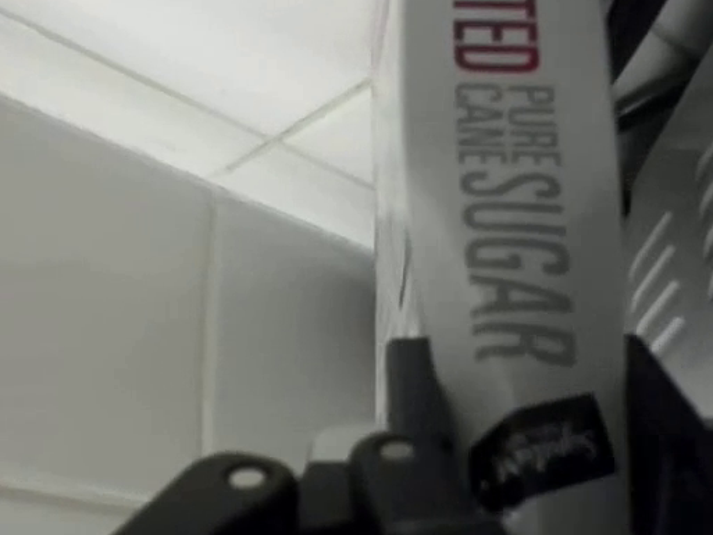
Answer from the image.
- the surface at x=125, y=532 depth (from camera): 4 inches
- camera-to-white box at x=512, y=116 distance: 7 inches
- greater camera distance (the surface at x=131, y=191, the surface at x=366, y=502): the surface at x=131, y=191
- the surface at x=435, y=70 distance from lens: 7 inches
